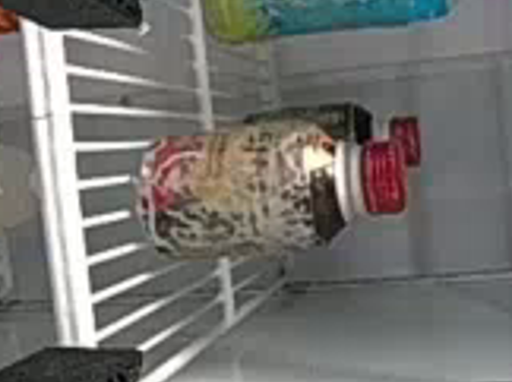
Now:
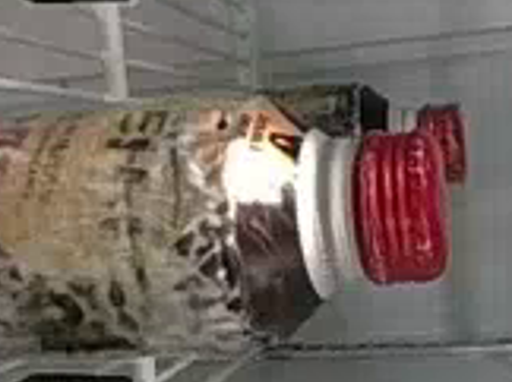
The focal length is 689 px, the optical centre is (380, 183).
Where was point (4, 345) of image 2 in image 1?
[190, 247]
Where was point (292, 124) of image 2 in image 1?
[330, 138]
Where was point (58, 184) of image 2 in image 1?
[224, 168]
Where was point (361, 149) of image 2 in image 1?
[364, 150]
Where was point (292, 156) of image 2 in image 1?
[332, 153]
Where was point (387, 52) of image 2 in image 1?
[367, 74]
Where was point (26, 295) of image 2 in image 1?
[208, 220]
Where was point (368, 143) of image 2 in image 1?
[367, 147]
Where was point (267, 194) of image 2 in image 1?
[322, 171]
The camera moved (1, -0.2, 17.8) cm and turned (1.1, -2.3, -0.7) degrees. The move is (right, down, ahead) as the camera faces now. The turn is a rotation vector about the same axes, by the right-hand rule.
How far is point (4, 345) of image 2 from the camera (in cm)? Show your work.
In image 1: (190, 247)
Lens distortion: small
Without the rotation = (190, 247) rotated by (-1.1, 2.3, 0.7) degrees = (218, 258)
Parallax in x = 218 - 4 = 214 px
Pixels from centre = 218 - 380 = -162 px
Depth = (focal length * move right - pixels from centre * move ahead) / parallax = (689 * 1 - (-162) * 17.8) / 214 = (689 - (-2883.6)) / 214 = 3572.6 / 214 = 16.7 cm
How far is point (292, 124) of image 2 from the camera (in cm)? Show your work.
In image 1: (330, 138)
Lens distortion: small
Without the rotation = (330, 138) rotated by (-1.1, 2.3, 0.7) degrees = (358, 151)
Parallax in x = 358 - 292 = 66 px
Pixels from centre = 358 - 380 = -22 px
Depth = (focal length * move right - pixels from centre * move ahead) / parallax = (689 * 1 - (-22) * 17.8) / 66 = (689 - (-391.6)) / 66 = 1080.6 / 66 = 16.4 cm
